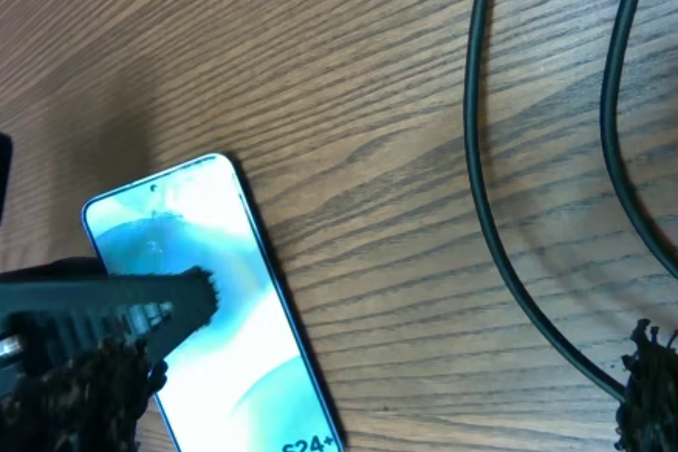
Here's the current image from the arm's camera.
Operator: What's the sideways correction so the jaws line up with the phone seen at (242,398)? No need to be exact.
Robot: left by 8 cm
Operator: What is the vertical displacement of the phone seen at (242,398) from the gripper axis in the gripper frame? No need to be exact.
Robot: down by 13 cm
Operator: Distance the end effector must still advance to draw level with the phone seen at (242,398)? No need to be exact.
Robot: 11 cm
